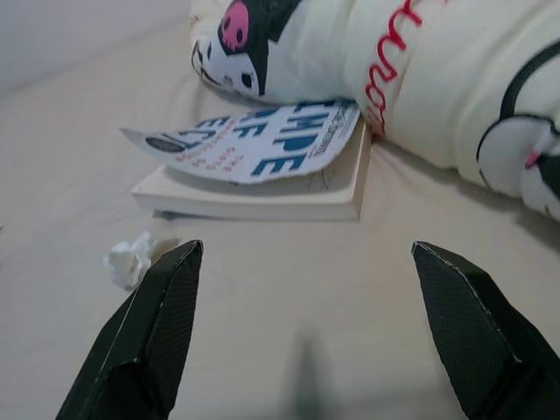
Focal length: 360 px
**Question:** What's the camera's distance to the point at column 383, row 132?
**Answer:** about 27.0 centimeters

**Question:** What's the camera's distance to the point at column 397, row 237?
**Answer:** about 22.5 centimeters

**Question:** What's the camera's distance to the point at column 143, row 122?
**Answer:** about 52.2 centimeters

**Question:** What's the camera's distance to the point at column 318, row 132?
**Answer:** about 29.7 centimeters

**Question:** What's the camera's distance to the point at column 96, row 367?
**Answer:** about 6.3 centimeters

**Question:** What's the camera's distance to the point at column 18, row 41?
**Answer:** about 86.9 centimeters

